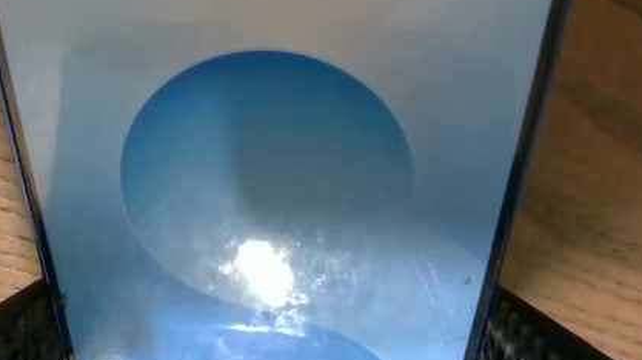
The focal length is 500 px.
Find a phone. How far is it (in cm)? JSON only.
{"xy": [273, 16], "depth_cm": 6.5}
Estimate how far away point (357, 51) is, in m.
0.066
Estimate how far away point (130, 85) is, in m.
0.070
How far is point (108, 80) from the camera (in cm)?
6.9
